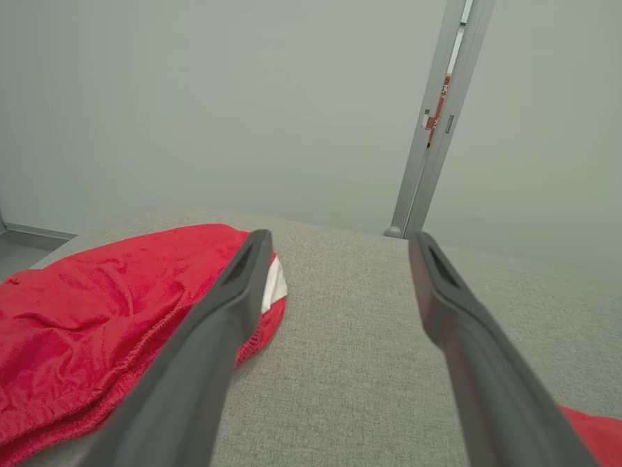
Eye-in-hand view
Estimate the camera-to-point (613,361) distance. 0.291 m
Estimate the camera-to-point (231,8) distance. 0.613 m
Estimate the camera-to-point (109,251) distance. 0.326 m
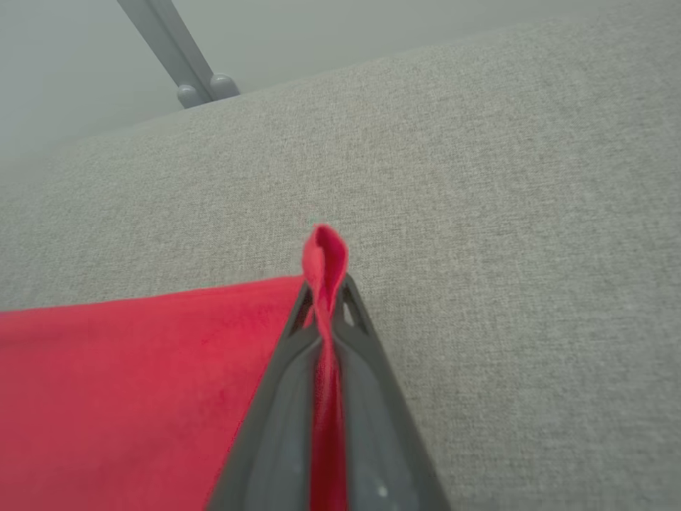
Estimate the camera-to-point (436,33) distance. 0.508 m
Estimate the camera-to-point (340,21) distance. 0.494 m
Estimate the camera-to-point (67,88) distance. 0.569 m
